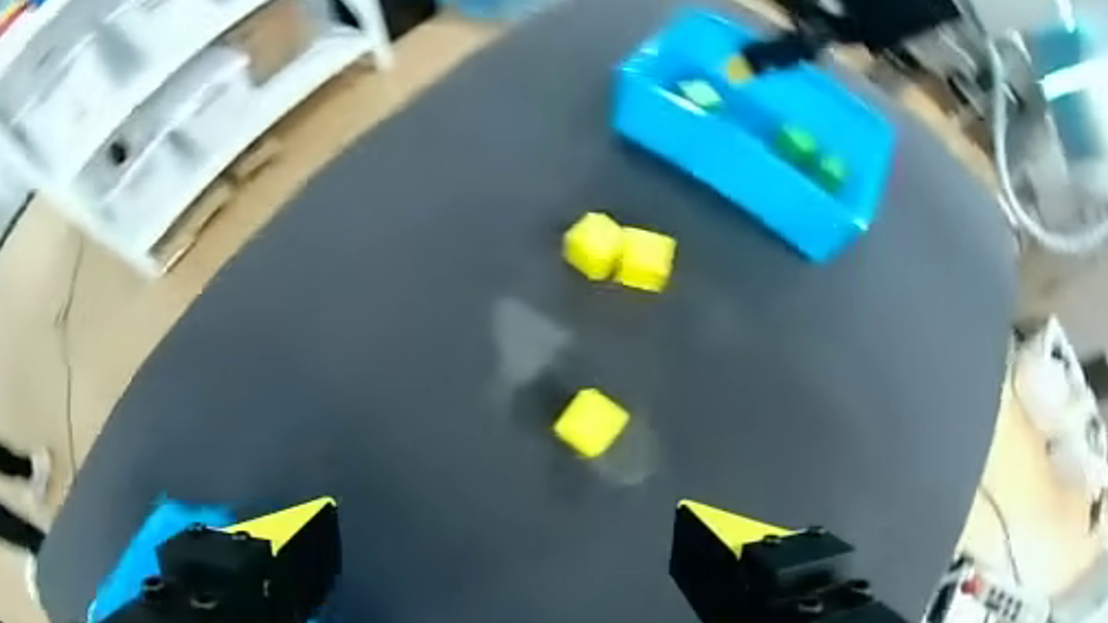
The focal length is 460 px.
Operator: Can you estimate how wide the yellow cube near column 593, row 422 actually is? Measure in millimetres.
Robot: 35 mm
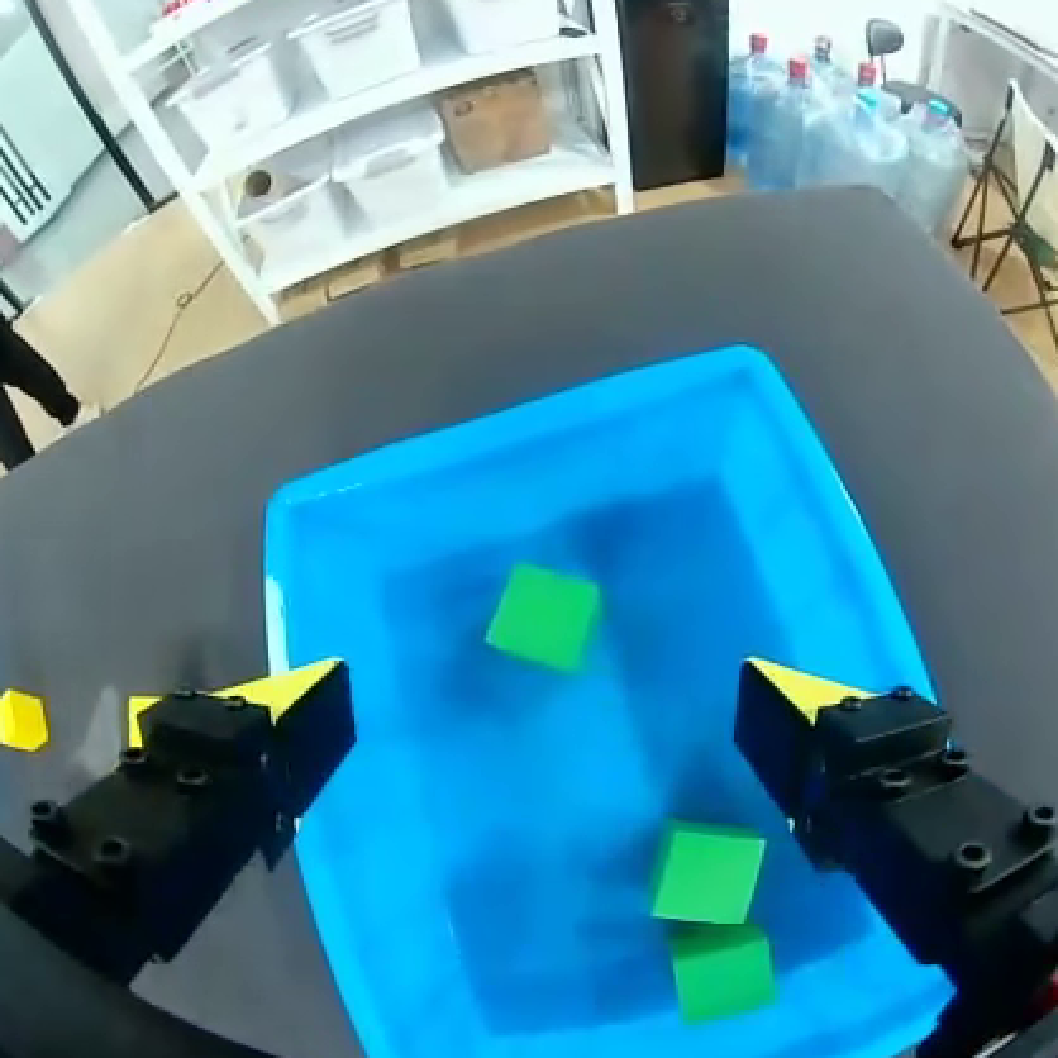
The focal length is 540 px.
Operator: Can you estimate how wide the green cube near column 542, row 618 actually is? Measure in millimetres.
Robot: 31 mm
